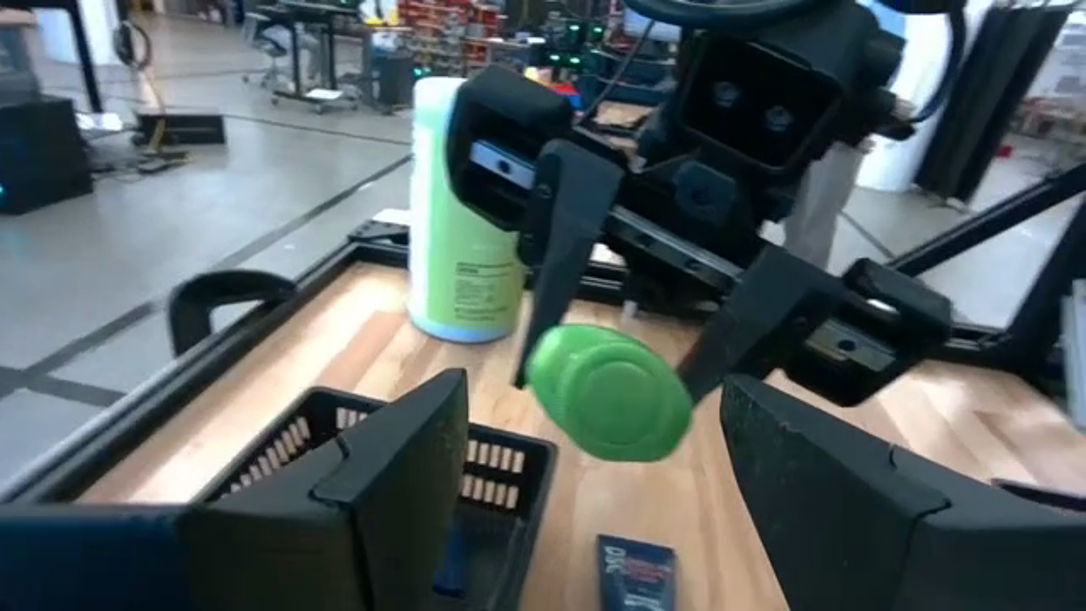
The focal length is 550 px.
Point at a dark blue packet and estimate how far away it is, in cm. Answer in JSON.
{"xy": [635, 562], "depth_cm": 30.2}
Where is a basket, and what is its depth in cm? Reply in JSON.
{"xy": [511, 459], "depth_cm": 32.0}
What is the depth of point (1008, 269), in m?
3.335
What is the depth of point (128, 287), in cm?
216.6
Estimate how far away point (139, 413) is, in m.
0.346
